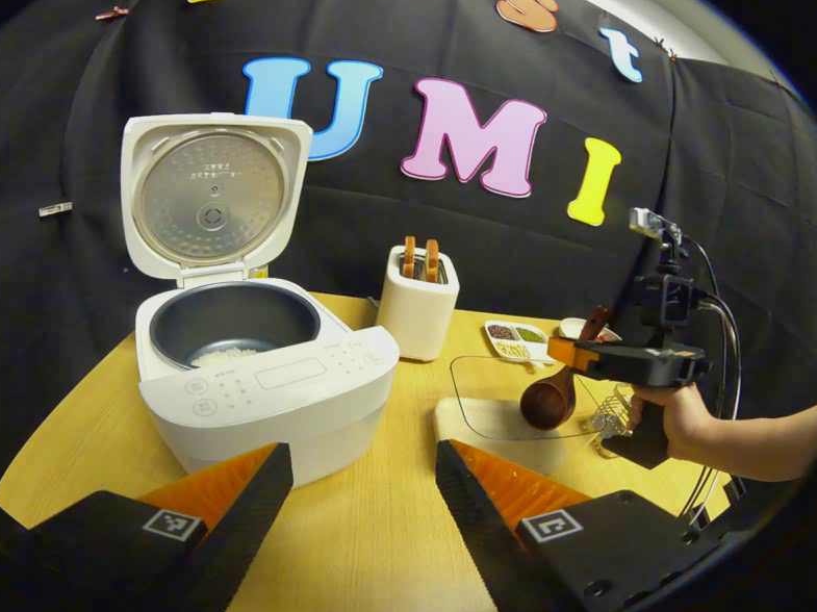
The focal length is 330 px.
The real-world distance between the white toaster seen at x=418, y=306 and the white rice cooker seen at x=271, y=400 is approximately 13.8 in.
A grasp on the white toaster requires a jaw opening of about 4.7 in.
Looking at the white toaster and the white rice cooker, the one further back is the white toaster.
